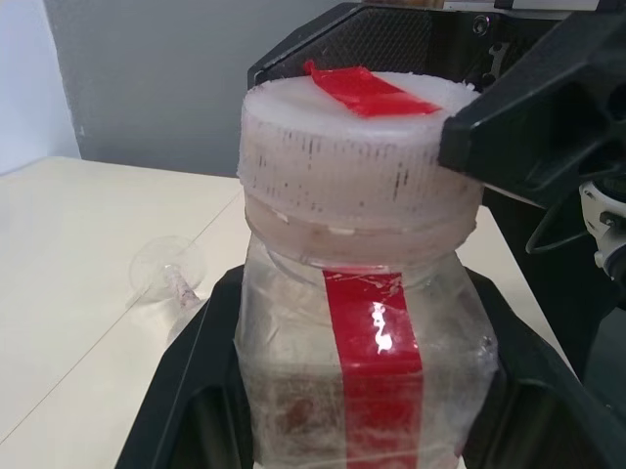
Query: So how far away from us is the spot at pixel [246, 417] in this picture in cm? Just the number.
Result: 6.2
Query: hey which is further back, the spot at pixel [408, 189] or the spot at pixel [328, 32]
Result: spot at pixel [328, 32]
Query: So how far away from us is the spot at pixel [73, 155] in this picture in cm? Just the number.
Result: 75.5
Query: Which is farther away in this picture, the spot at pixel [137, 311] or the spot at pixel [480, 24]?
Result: spot at pixel [137, 311]
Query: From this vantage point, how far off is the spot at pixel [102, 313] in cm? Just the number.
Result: 33.9
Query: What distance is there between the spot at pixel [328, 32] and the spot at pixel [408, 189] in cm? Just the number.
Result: 4.9
